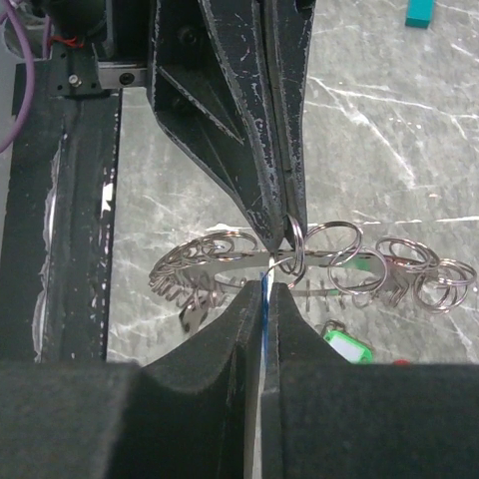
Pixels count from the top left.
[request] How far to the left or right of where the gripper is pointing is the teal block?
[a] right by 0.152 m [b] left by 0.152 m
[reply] [a] right by 0.152 m
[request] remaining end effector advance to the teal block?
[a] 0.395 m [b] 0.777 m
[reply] [a] 0.395 m
